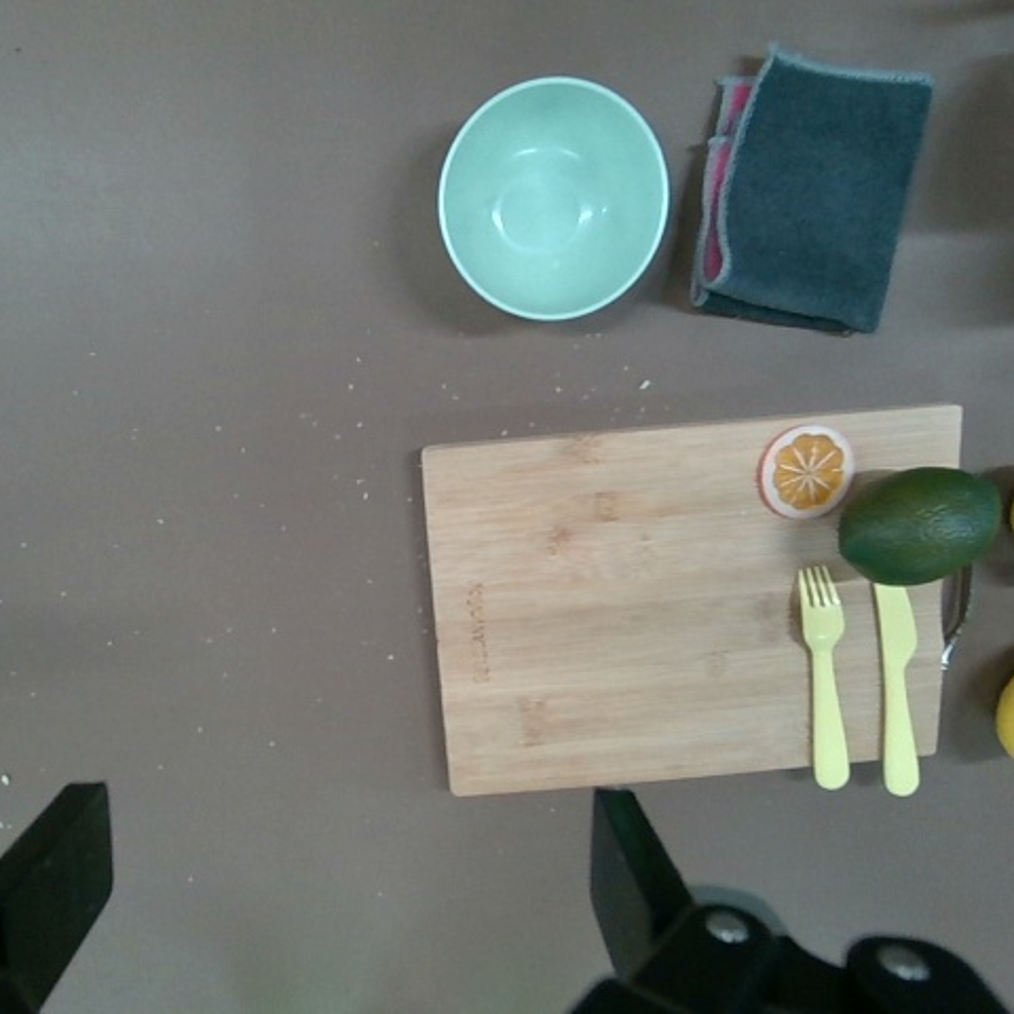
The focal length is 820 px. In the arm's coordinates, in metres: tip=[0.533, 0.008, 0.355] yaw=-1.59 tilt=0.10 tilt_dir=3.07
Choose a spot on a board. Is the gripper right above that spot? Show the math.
Board: at (660, 603)
Where the gripper would land: (392, 484)
Gap right in the image ≈ 0.168 m
Gap up in the image ≈ -0.075 m
Image right, in the arm's axes = (cos(yaw), sin(yaw)) = (cos(-1.59), sin(-1.59)) = (-0.019, -1.000)
Image up, in the arm's axes = (-sin(yaw), cos(yaw)) = (1.000, -0.019)
Move = gap right * image right + gap up * image up = 0.168 * (-0.019, -1.000) + (-0.075) * (1.000, -0.019) = (-0.078, -0.167) m
Target = tip + move = (0.533, 0.008) + (-0.078, -0.167) = (0.455, -0.159) m
Length of the move = sqrt((-0.078)^2 + (-0.167)^2) = 0.184 m
Lined up (within 0.02 m)? 0.184 >= 0.02, so no
